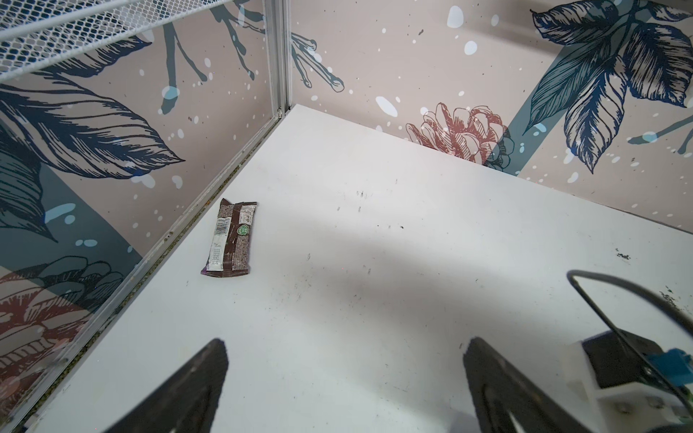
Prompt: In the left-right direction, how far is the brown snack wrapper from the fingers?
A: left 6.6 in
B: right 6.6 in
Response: A: left 6.6 in

